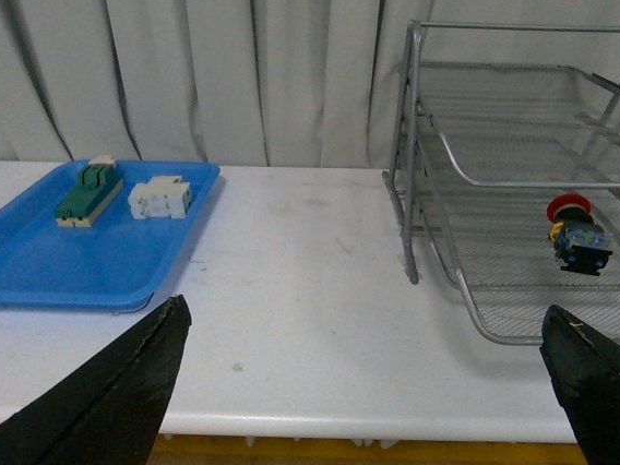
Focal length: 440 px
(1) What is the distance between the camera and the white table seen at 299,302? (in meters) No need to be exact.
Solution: Estimated at 0.47 m.
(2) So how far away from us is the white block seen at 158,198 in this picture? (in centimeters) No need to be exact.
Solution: Around 59 cm.
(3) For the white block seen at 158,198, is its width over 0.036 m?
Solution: Yep.
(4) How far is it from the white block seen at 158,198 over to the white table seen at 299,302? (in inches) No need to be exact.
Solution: Somewhere around 10 in.
